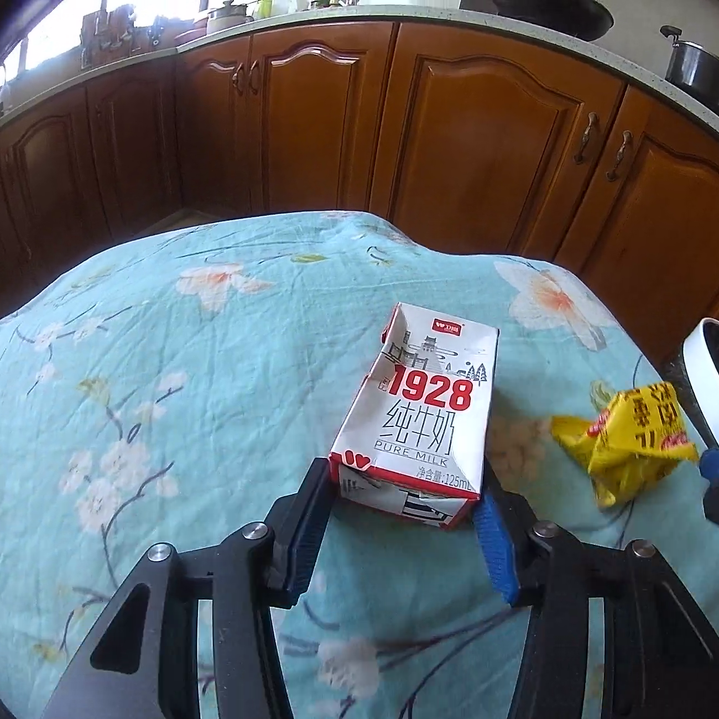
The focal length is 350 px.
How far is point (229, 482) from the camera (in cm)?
13.0
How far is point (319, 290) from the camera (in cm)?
21.1
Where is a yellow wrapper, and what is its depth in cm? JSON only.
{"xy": [636, 443], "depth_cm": 11.6}
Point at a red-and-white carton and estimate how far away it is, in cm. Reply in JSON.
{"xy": [409, 448], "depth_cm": 11.0}
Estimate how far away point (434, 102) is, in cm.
57.6
